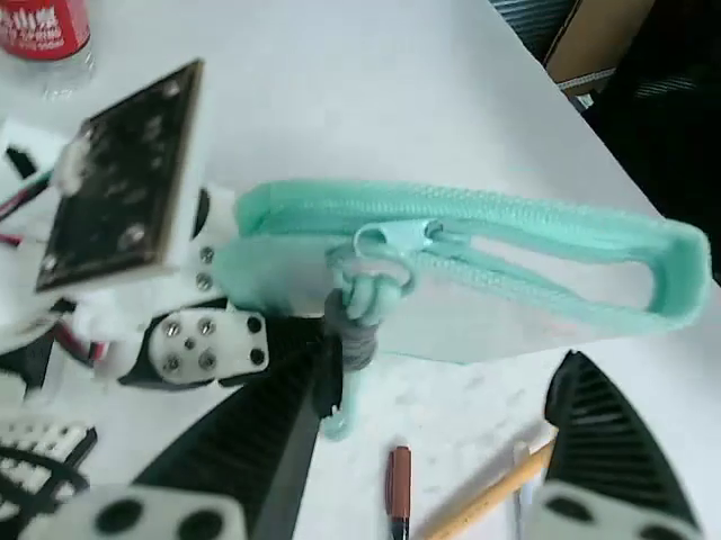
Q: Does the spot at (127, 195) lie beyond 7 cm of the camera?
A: yes
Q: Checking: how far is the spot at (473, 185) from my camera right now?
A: 43.8 cm
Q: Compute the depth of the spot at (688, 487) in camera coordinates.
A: 37.1 cm
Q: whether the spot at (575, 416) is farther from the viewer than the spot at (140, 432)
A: no
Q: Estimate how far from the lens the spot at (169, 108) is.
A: 11.9 cm
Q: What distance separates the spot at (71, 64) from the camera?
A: 36.5 cm
